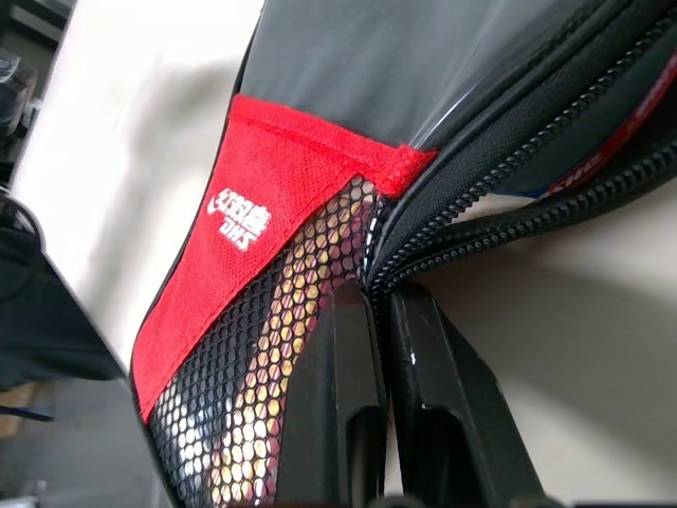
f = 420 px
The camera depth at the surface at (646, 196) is 8.6 cm.
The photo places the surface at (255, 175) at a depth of 13.4 cm.
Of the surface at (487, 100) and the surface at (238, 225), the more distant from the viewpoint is the surface at (238, 225).
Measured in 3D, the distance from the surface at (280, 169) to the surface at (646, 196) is 9.2 cm.
